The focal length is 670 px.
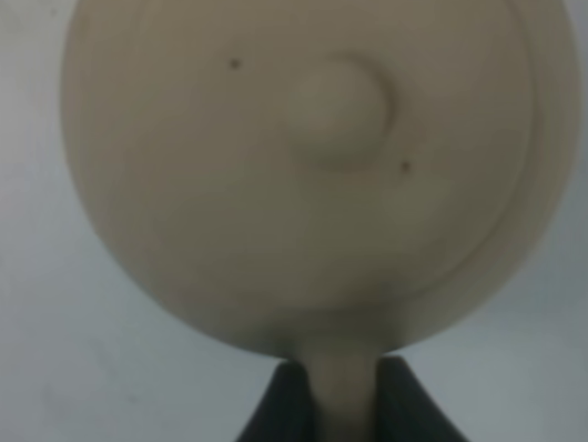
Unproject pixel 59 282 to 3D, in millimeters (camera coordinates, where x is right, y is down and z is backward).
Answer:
(-72, 19, -207)

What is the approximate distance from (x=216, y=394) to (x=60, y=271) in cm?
6.2

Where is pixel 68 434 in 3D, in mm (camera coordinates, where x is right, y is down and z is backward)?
(-73, 69, -219)

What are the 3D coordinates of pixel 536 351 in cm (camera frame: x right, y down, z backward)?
(7.6, 4.1, -21.1)

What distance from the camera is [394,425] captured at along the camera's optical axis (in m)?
0.094

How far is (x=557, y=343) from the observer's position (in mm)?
210

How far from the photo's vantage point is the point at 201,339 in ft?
0.693

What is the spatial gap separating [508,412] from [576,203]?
71 mm

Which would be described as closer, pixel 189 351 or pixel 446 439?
pixel 446 439

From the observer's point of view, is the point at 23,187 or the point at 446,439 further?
the point at 23,187

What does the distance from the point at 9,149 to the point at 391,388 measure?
0.471 feet

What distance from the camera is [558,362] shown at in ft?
0.694

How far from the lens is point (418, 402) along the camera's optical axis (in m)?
0.098

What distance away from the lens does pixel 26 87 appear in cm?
19.0

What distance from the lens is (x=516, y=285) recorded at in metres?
0.206

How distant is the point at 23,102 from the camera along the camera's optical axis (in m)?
0.192

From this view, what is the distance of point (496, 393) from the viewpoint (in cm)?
21.5

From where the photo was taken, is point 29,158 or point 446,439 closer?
point 446,439

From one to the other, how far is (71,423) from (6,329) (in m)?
0.037

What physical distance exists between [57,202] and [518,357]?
0.150 meters
